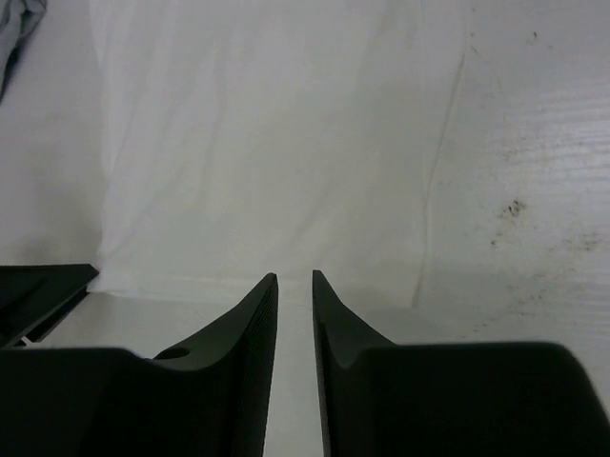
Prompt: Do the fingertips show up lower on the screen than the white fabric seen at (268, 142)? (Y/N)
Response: Y

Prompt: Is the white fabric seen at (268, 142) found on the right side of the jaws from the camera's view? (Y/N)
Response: N

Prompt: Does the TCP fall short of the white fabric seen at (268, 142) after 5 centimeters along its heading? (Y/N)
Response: Y

